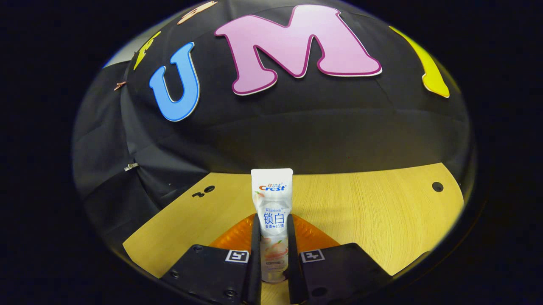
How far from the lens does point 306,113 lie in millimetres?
310

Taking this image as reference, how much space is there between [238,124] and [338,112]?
277 mm

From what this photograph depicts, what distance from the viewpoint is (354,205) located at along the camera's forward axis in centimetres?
26.4

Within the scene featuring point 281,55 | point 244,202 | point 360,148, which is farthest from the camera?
point 244,202

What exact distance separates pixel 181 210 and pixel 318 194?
1.653 ft

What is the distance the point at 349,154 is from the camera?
1.140 ft

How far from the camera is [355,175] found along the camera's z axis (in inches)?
14.32

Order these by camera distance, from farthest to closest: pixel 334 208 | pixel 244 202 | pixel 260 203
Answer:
pixel 244 202
pixel 334 208
pixel 260 203

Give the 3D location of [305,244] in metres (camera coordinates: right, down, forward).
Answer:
(0.024, 0.072, 0.076)

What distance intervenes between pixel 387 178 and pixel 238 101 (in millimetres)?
494

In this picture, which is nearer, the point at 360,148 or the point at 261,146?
the point at 360,148

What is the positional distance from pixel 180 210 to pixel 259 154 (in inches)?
15.91

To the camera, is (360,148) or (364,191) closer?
(364,191)

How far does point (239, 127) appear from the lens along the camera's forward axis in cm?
38.9

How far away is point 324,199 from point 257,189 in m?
0.254

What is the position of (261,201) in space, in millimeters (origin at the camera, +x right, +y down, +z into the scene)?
(-11, 51, 128)

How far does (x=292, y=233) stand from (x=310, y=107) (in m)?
0.296

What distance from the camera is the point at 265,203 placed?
0.128 metres

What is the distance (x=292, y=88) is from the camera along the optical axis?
276 millimetres

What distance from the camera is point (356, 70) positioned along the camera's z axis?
20.1cm

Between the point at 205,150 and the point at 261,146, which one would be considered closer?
the point at 261,146

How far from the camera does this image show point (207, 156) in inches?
21.30

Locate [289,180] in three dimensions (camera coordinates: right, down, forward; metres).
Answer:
(0.018, 0.028, 0.137)
